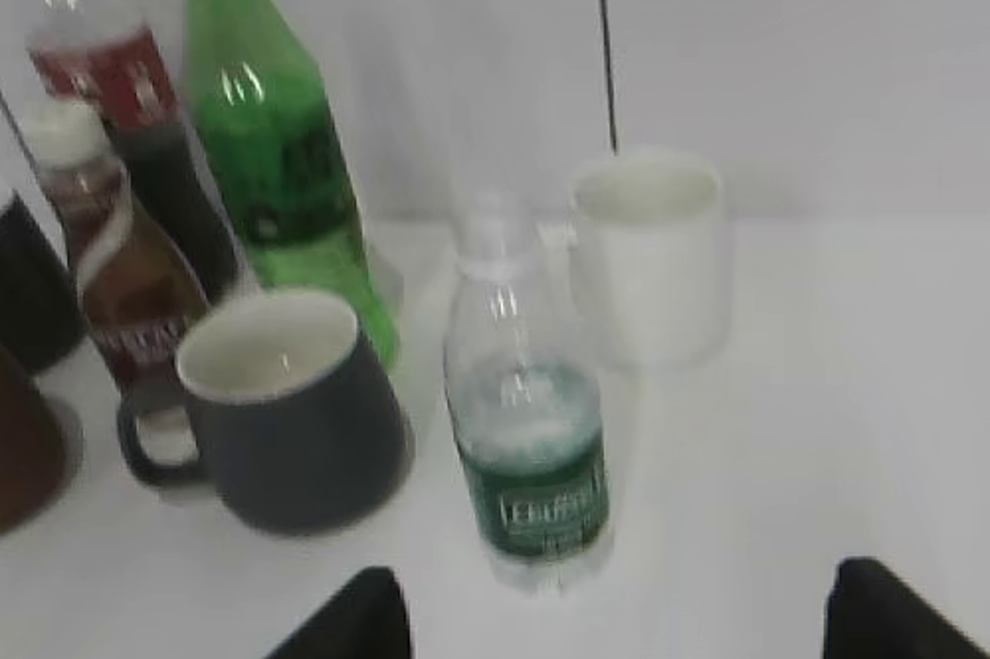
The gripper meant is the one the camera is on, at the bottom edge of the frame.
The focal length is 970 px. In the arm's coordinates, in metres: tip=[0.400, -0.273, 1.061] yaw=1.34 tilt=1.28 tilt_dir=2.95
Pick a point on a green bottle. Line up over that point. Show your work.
Green bottle: pixel (254, 82)
Spot straight below the gripper: below the image
Error right in the image ≈ -0.158 m
Error up in the image ≈ 0.344 m
Image right, in the arm's axes = (cos(yaw), sin(yaw)) = (cos(1.34), sin(1.34)) = (0.229, 0.973)
Image up, in the arm's axes = (-sin(yaw), cos(yaw)) = (-0.973, 0.229)
Move = error right × image right + error up × image up = -0.158 × (0.229, 0.973) + 0.344 × (-0.973, 0.229) = (-0.371, -0.075) m
Goal = tip + move = (0.400, -0.273) + (-0.371, -0.075) = (0.029, -0.348) m
Length of the move = √((-0.371)² + (-0.075)²) = 0.379 m
Lined up already (within 0.02 m)? 0.379 ≥ 0.02, so no
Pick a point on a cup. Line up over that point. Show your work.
Cup: pixel (254, 363)
Spot straight below the gripper: below the image
Error right in the image ≈ -0.181 m
Error up in the image ≈ 0.288 m
Image right, in the arm's axes = (cos(yaw), sin(yaw)) = (cos(1.34), sin(1.34)) = (0.229, 0.973)
Image up, in the arm's axes = (-sin(yaw), cos(yaw)) = (-0.973, 0.229)
Move = error right × image right + error up × image up = -0.181 × (0.229, 0.973) + 0.288 × (-0.973, 0.229) = (-0.322, -0.110) m
Goal = tip + move = (0.400, -0.273) + (-0.322, -0.110) = (0.078, -0.383) m
Length of the move = √((-0.322)² + (-0.110)²) = 0.340 m
Lined up already (within 0.02 m)? 0.340 ≥ 0.02, so no
